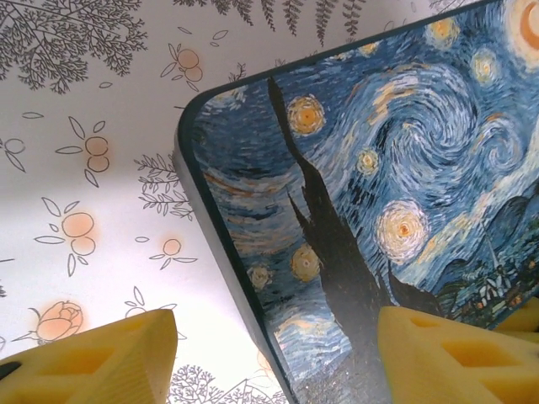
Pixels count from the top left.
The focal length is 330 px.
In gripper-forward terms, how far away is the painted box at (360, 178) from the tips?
approximately 1.4 inches
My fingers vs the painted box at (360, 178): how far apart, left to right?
1.1 inches right
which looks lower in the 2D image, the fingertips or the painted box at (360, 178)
the fingertips
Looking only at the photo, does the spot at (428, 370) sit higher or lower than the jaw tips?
lower
